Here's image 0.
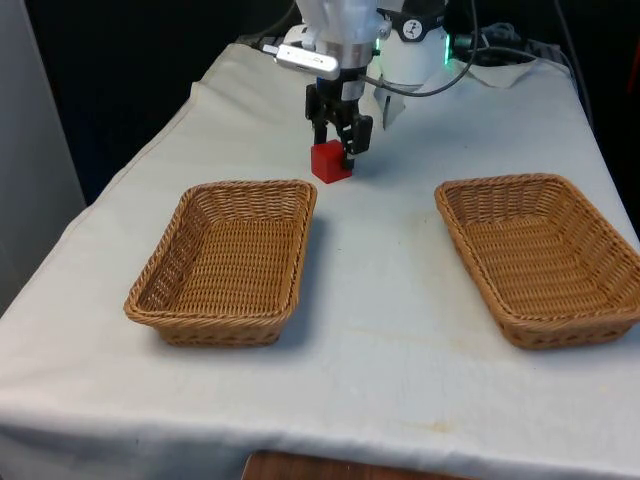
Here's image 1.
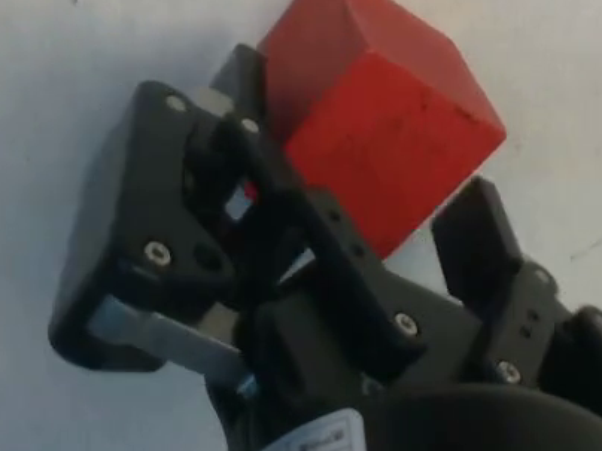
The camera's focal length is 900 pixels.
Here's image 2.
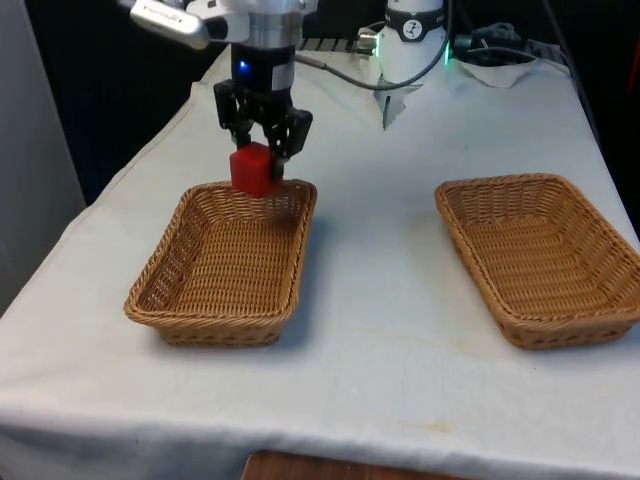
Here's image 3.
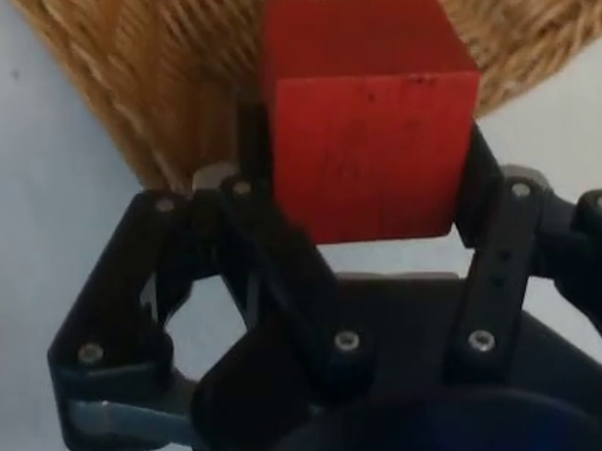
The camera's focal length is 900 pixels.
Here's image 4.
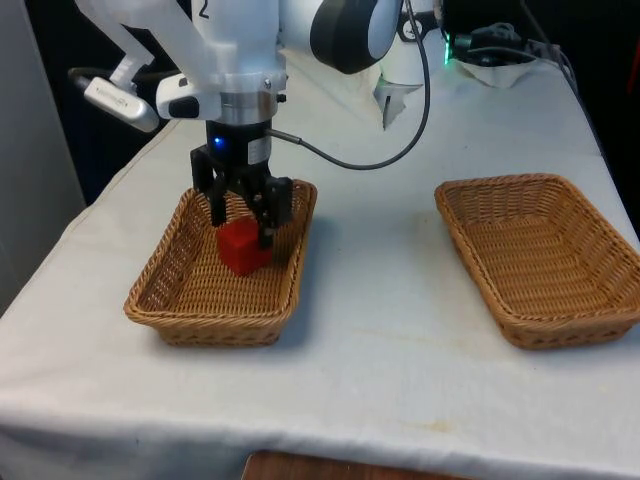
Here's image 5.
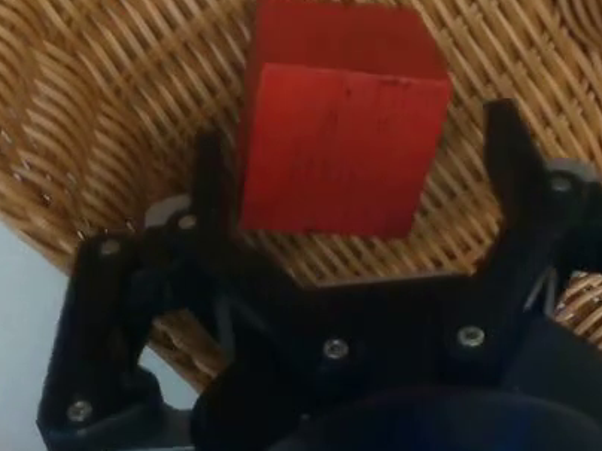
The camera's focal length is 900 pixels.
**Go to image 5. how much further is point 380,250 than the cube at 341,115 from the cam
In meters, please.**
Around 0.093 metres

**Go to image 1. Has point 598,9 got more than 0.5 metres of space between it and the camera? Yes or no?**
No

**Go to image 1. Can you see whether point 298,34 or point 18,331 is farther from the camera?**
Point 18,331

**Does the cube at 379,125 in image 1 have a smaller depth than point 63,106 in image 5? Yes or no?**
Yes

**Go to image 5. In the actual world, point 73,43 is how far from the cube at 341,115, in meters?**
Around 0.094 metres

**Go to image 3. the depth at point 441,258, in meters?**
Around 0.444 metres

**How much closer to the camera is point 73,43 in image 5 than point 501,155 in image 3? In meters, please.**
0.134 metres

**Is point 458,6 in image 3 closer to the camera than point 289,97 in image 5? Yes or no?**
No

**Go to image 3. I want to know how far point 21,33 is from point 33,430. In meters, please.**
Around 0.218 metres

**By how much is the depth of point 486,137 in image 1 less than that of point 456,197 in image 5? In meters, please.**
0.088 metres

